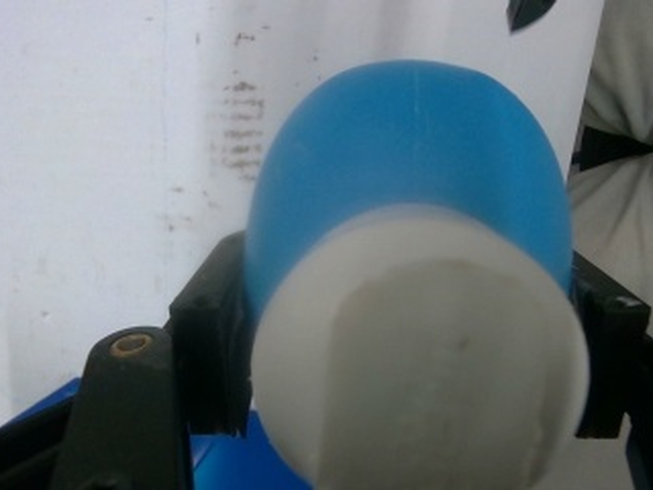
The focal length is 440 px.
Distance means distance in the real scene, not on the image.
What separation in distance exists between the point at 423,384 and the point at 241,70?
1.018 ft

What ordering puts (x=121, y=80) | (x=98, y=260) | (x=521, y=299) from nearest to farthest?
(x=521, y=299) < (x=121, y=80) < (x=98, y=260)

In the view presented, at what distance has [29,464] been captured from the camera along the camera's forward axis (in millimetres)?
68

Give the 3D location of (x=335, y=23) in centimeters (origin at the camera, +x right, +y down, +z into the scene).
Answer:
(0.7, -15.5, 30.9)

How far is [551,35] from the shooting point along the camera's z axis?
0.289 meters

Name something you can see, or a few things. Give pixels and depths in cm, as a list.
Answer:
- cap [423,358]: 6.3 cm

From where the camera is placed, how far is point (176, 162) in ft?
1.145

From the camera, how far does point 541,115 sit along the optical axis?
0.988 feet

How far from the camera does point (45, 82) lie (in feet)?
1.155

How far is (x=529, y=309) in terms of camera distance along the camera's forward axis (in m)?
0.060

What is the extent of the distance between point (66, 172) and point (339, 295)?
1.234ft

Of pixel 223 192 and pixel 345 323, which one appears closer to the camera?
pixel 345 323

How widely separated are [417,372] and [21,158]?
1.352ft

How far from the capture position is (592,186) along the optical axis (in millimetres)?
455

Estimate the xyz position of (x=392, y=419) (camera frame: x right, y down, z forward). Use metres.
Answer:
(0.010, 0.026, 0.064)

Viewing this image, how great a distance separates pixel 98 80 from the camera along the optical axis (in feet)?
1.131

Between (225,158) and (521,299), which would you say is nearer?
(521,299)

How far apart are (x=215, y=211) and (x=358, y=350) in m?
0.306
